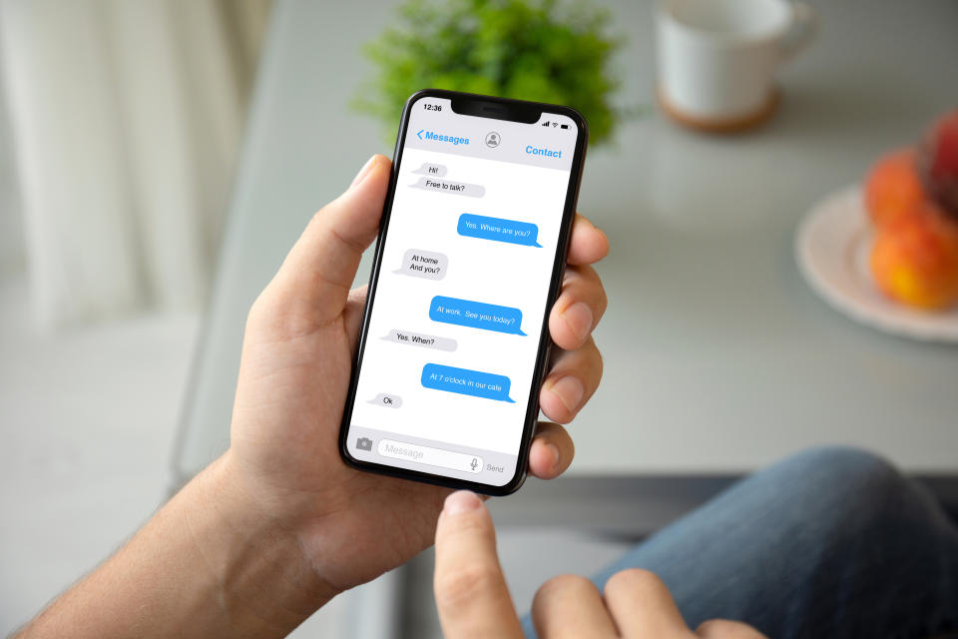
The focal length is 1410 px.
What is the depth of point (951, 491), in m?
0.806
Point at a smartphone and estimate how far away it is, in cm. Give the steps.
Pixel: (465, 290)
Endpoints: (426, 481), (501, 101)
Size in pixels = sqrt((501 - 426)**2 + (481 - 101)**2) = 387 px
Real size ~ 15.1 cm
Distance = focal length * real size / size in pixels = 1410 * 15.1 / 387 = 55.0 cm
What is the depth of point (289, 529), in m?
0.583
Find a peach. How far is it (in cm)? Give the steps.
Pixel: (893, 187)
Endpoints: (877, 226), (908, 149)
Size in pixels = sqrt((908 - 877)**2 + (226 - 149)**2) = 83 px
Real size ~ 4.7 cm
Distance = focal length * real size / size in pixels = 1410 * 4.7 / 83 = 79.8 cm
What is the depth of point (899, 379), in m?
0.745
